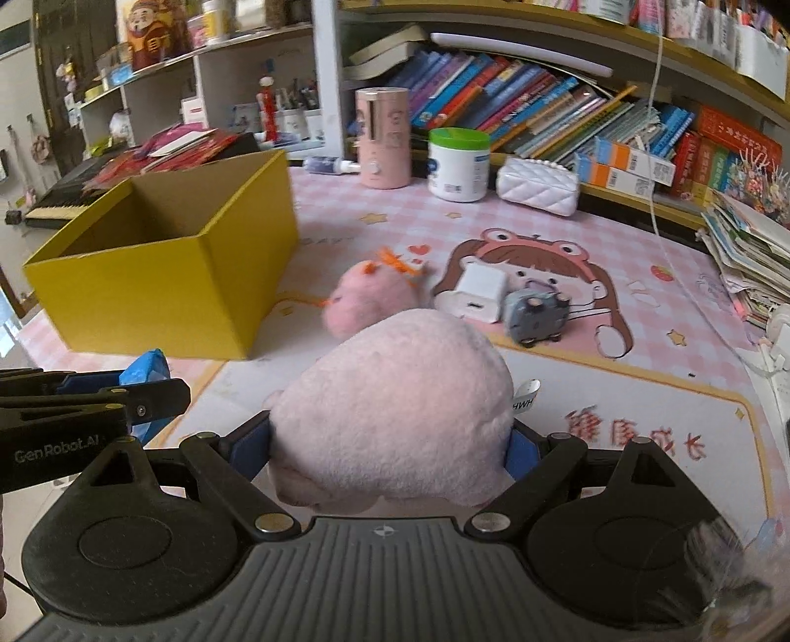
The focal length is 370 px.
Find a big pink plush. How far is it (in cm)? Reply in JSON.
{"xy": [395, 410], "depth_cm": 10.6}
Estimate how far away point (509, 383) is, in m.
0.114
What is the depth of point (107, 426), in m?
0.101
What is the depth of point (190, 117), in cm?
78.9
